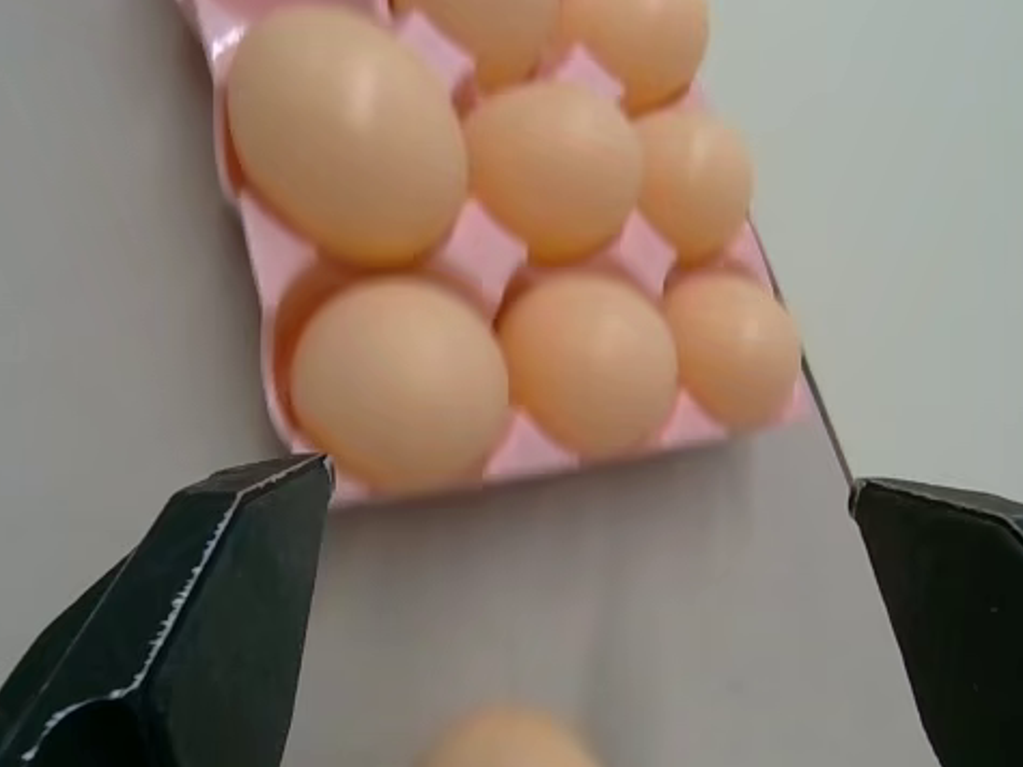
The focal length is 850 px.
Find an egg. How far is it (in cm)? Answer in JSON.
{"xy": [343, 126], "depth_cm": 14.0}
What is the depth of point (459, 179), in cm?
15.5
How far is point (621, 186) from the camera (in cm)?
17.9
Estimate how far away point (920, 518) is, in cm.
8.6
